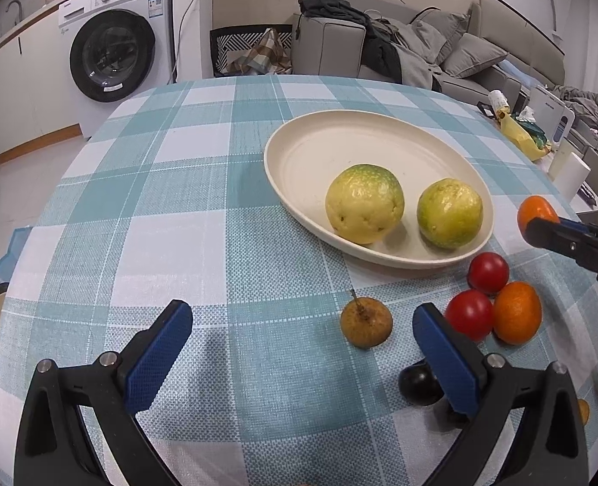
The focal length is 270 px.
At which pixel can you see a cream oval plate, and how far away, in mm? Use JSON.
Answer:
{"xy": [309, 153], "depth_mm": 229}

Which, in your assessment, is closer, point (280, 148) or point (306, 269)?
point (306, 269)

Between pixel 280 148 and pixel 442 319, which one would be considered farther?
pixel 280 148

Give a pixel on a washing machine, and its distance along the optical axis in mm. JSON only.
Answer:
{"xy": [115, 41], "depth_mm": 806}

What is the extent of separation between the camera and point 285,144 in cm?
22.0

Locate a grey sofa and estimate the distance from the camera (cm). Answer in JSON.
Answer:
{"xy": [329, 45], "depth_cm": 84.3}

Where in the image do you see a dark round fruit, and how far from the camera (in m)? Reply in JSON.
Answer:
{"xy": [419, 382], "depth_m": 0.100}

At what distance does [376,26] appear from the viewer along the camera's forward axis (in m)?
0.901

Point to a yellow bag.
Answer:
[524, 132]

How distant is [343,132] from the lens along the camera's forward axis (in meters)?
0.256

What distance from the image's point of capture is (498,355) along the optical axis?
64 millimetres

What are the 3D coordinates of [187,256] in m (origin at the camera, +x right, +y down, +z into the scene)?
(-0.071, 0.009, 0.158)

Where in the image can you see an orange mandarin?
(536, 210)

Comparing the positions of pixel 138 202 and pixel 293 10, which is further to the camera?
pixel 293 10

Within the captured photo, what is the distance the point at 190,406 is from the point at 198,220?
12.2 cm

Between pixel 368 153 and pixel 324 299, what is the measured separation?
0.159 metres

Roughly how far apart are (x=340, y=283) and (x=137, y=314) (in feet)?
0.400

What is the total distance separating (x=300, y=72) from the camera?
1.233m

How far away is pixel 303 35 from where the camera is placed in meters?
1.044

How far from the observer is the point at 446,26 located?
94.6 centimetres

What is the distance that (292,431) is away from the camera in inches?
4.00

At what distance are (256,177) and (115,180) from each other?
0.450ft

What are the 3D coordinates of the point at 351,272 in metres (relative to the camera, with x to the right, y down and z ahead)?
(0.033, 0.018, 0.161)
